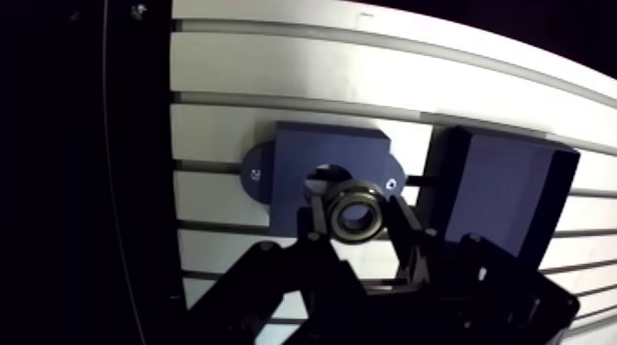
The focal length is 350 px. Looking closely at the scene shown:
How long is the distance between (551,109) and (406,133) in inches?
5.69

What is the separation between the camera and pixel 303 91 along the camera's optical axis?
0.761ft

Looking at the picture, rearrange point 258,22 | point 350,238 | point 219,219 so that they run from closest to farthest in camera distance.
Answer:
point 350,238 → point 258,22 → point 219,219

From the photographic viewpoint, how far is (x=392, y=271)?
294 millimetres

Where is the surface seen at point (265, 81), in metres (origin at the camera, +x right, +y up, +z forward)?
(-0.019, 0.063, 0.228)

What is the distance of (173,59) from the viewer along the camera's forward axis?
0.218m

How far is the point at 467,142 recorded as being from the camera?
22.0 cm

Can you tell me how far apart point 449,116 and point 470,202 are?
0.074 meters

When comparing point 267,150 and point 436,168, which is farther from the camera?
point 436,168

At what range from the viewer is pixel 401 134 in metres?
0.247

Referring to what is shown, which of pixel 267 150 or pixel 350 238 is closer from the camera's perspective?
pixel 350 238

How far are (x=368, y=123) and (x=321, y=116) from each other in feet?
0.110

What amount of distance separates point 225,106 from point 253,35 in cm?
5.2

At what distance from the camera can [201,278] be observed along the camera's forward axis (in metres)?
0.290

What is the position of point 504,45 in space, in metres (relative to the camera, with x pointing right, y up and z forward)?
(0.161, 0.101, 0.223)

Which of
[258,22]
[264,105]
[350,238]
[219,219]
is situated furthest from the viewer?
[219,219]

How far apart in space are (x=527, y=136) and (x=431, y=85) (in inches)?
3.85

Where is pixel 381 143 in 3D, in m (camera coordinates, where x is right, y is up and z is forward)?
(0.056, 0.021, 0.223)

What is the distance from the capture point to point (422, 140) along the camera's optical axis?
0.816 ft

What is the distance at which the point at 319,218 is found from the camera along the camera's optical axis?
152 millimetres

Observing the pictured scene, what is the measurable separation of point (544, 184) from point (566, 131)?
0.179ft

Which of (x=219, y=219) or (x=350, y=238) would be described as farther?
(x=219, y=219)

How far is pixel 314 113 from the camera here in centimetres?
23.9
